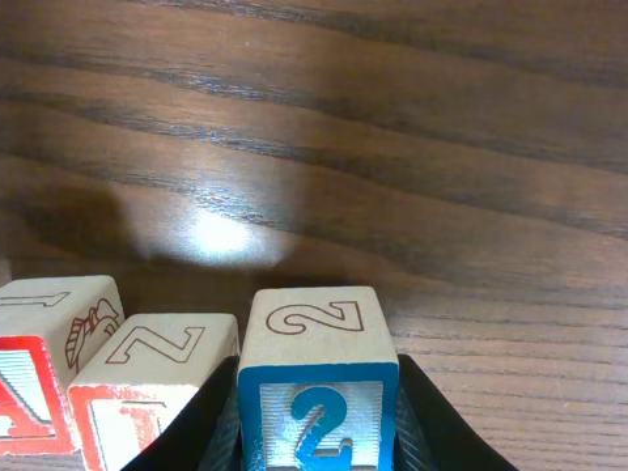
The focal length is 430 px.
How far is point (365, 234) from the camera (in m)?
0.11
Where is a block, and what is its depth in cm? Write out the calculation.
Location: (319, 366)
Endpoints: (238, 379), (398, 377)
Span in the image = √((398 - 238)² + (379 - 377)²) = 160 px
Physical span ≈ 2.9 cm
Depth = focal length × physical span / span in the image = 430 × 2.9 / 160 = 7.8 cm
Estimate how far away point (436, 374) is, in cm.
11.8
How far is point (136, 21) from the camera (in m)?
0.09
